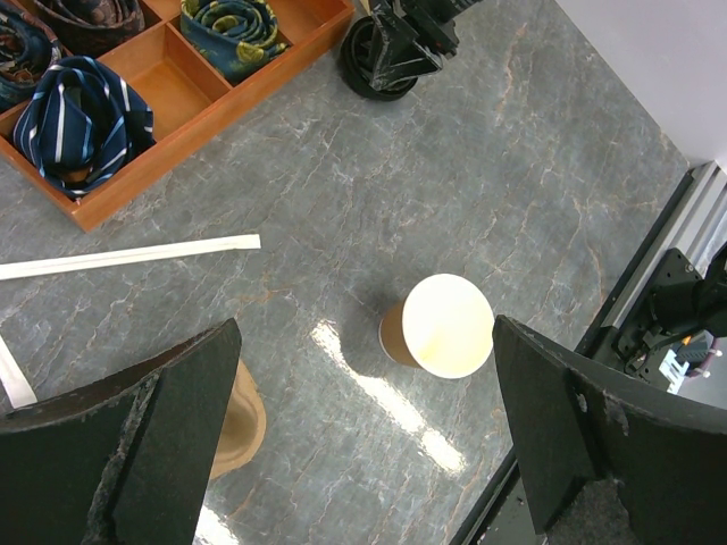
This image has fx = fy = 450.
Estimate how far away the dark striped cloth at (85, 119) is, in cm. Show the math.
True span ≈ 9.2 cm
Edges: (34, 165), (126, 84)
Apparent span = √((126 - 34)² + (165 - 84)²) = 123 px
Depth = focal length · true span / apparent span = 450 · 9.2 / 123 = 33.7 cm
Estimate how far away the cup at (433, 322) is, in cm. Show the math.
True span ≈ 8.7 cm
Edges: (407, 296), (478, 367)
Apparent span = √((478 - 407)² + (367 - 296)²) = 100 px
Depth = focal length · true span / apparent span = 450 · 8.7 / 100 = 39.1 cm
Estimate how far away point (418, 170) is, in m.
0.51
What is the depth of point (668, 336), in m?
0.57
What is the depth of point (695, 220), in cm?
66.8
